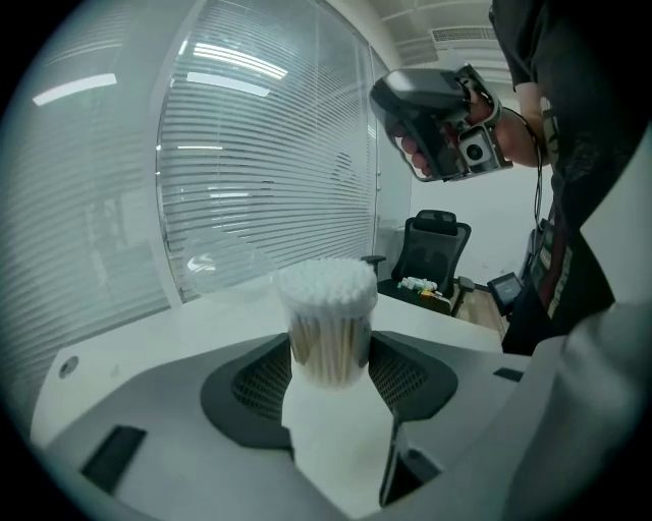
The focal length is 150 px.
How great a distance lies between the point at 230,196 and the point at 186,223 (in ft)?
0.434

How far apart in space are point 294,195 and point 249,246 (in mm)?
237

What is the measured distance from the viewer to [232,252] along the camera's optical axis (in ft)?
1.299

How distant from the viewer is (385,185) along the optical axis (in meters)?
1.031

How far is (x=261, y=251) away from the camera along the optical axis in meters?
0.466

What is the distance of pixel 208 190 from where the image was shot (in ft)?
1.019

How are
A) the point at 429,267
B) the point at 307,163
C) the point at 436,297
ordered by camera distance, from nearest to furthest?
the point at 307,163 → the point at 436,297 → the point at 429,267

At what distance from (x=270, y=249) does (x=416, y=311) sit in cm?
44.5

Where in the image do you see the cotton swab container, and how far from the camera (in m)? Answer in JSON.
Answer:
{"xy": [328, 305], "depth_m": 0.061}

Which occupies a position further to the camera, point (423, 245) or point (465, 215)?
point (465, 215)

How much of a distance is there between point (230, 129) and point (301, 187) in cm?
29.2

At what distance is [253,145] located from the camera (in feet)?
1.172

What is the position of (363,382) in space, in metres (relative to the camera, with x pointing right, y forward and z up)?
(0.046, 0.163, -0.157)

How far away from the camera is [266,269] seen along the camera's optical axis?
48.3 centimetres

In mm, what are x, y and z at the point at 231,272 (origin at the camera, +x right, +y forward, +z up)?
(-274, 402, -36)

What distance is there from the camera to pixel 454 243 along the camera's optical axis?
90.0 cm

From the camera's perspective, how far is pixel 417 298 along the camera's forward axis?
0.849 meters

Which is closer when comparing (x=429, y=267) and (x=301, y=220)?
(x=301, y=220)
